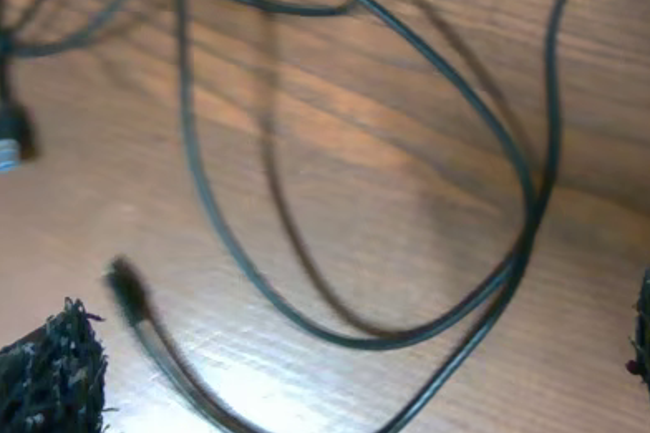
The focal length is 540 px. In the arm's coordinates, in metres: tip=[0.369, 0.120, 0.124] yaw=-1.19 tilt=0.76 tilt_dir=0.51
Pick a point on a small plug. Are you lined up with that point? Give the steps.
Small plug: pixel (12, 145)
Spot straight below the gripper: (388, 336)
Gap right in the picture ≈ -0.183 m
Gap up in the picture ≈ 0.085 m
Picture right, in the arm's axes = (cos(yaw), sin(yaw)) = (cos(-1.19), sin(-1.19)) = (0.372, -0.928)
Picture up, in the arm's axes = (-sin(yaw), cos(yaw)) = (0.928, 0.372)
Move = gap right · picture right + gap up · picture up = -0.183 · (0.372, -0.928) + 0.085 · (0.928, 0.372) = (0.011, 0.201) m
Target = tip + move = (0.369, 0.120) + (0.011, 0.201) = (0.380, 0.321) m
Length of the move = √(0.011² + 0.201²) = 0.201 m
Lined up (within 0.02 m)? 0.201 ≥ 0.02, so no
